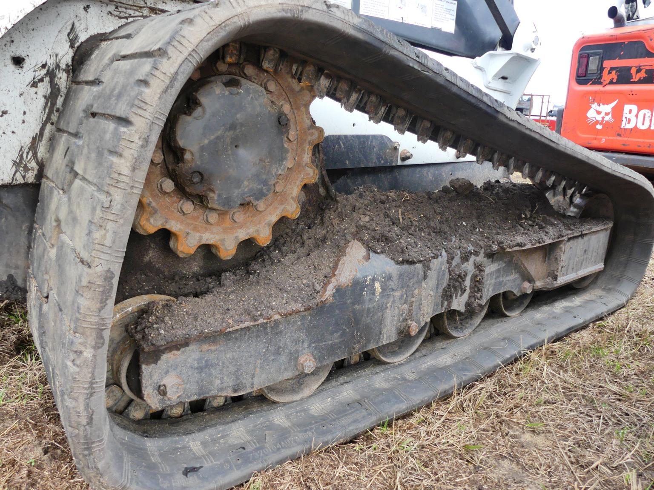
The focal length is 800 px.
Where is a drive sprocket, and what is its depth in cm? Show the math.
Location: (230, 154)
Endpoints: (178, 254), (284, 56)
Size in the image = sqrt((284 - 178)^2 + (254 - 56)^2) = 225 px
True size: about 45.7 cm
Depth = focal length * true size / size in the image = 800 * 45.7 / 225 = 162.5 cm
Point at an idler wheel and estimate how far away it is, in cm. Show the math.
Location: (125, 359)
Endpoints: (121, 412), (130, 298)
Size in the image = sqrt((130 - 121)^2 + (412 - 298)^2) = 114 px
True size: about 23.9 cm
Depth = focal length * true size / size in the image = 800 * 23.9 / 114 = 167.7 cm
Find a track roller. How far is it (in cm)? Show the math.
Location: (297, 386)
Endpoints: (267, 398), (331, 369)
Size in the image = sqrt((331 - 267)^2 + (398 - 369)^2) = 70 px
True size: about 17.2 cm
Depth = focal length * true size / size in the image = 800 * 17.2 / 70 = 196.6 cm
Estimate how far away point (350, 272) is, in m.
1.874
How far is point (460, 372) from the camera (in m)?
2.142
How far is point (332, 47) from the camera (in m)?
1.624
